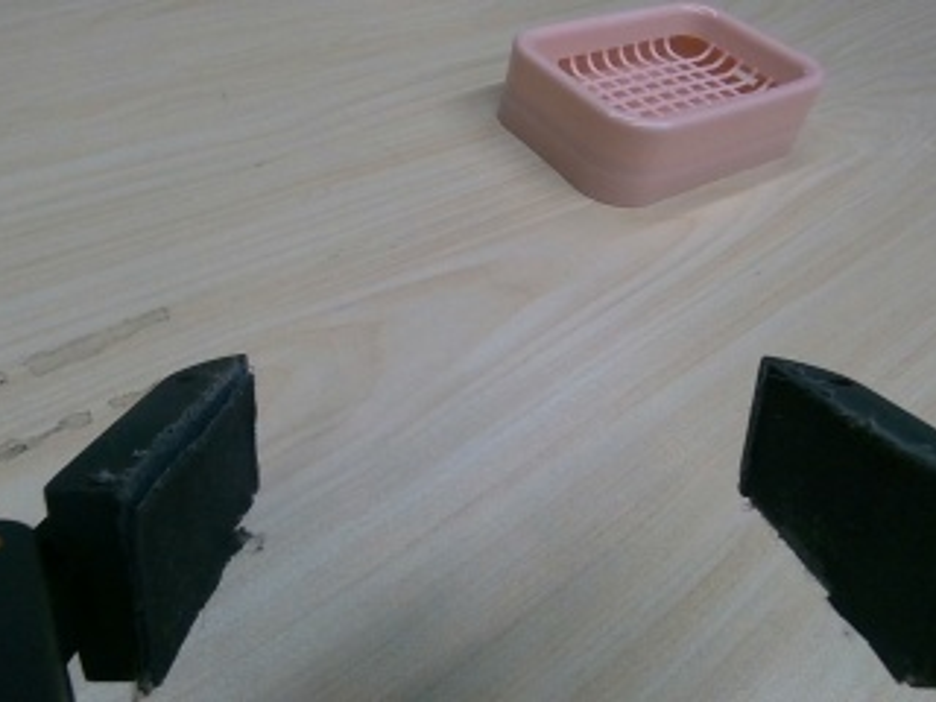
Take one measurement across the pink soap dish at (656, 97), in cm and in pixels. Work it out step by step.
Real size ≈ 12.7 cm
Edges: (508, 126), (820, 81)
Apparent size = √((820 - 508)² + (126 - 81)²) = 315 px
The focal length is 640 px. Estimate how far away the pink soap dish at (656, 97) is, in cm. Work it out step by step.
Distance = focal length · real size / apparent size = 640 · 12.7 / 315 = 25.8 cm
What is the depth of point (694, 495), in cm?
16.7
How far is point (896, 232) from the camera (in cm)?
25.4
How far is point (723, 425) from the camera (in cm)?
18.3
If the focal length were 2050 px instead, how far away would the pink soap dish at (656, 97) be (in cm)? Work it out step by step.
Distance = focal length · real size / apparent size = 2050 · 12.7 / 315 = 82.7 cm
